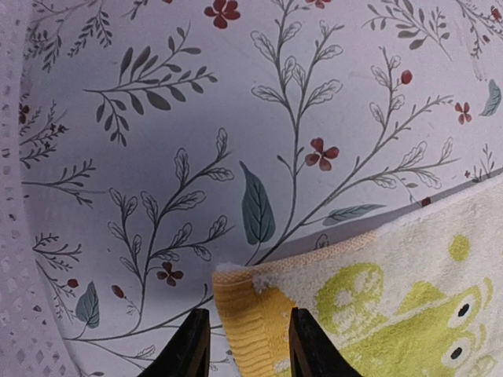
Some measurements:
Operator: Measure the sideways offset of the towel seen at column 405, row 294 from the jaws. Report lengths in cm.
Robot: right 8.0 cm
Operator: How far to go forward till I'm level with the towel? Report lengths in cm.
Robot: 1.6 cm
